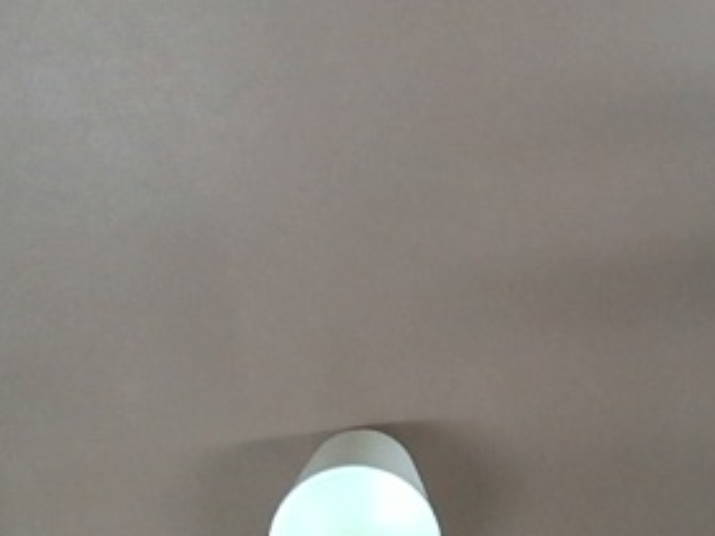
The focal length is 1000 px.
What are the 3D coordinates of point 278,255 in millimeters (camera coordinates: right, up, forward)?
(-40, 7, 514)

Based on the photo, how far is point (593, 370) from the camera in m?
0.517

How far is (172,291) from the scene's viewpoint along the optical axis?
51.9cm

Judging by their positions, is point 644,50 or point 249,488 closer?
point 644,50

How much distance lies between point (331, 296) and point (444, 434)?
0.311 feet

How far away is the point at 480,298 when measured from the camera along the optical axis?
51.3 centimetres

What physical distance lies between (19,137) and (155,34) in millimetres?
85

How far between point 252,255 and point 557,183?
160 millimetres

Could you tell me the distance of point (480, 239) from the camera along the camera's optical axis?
20.01 inches

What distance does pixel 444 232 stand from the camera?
508 mm

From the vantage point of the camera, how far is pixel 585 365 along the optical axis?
517 mm

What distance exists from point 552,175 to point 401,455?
0.525ft

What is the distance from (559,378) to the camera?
0.519m

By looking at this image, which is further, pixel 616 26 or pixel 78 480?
pixel 78 480

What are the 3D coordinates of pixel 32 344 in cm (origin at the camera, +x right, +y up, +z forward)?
(-16.6, -3.9, 52.6)

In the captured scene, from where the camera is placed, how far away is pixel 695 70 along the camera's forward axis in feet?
1.605

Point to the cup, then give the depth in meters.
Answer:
(357, 529), 0.450 meters
